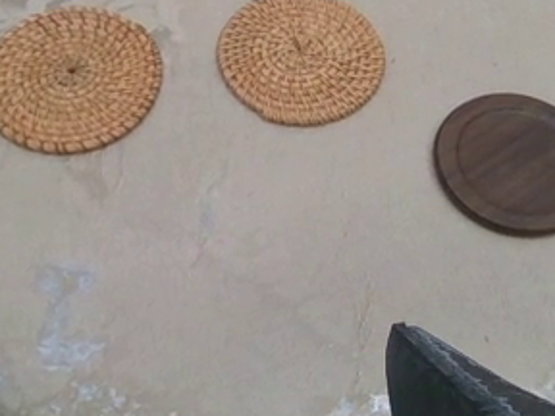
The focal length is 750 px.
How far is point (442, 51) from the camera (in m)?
0.452
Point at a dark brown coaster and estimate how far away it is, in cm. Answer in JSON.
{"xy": [519, 166], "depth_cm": 40.5}
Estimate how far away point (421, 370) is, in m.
0.126
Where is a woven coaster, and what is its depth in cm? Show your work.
Position in the image: (301, 58)
Endpoints: (218, 57), (384, 57)
Size in the image = 384 - 218 = 166 px
Physical size ~ 9.8 cm
Depth = focal length * physical size / size in the image = 750 * 9.8 / 166 = 44.3 cm
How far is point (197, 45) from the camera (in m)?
0.457
